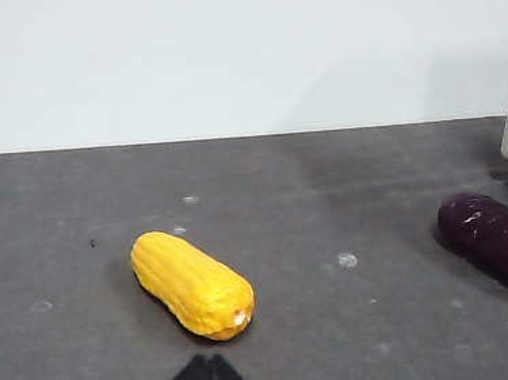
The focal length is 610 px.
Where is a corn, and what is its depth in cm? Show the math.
Pixel: (191, 284)
Edges: (172, 313), (208, 256)
Size in pixels = sqrt((208 - 172)^2 + (313 - 256)^2) = 67 px
True size ≈ 4.5 cm
Distance = focal length * true size / size in pixels = 610 * 4.5 / 67 = 41.0 cm
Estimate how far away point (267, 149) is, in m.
0.72
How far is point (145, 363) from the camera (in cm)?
37.0
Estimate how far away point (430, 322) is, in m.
0.40
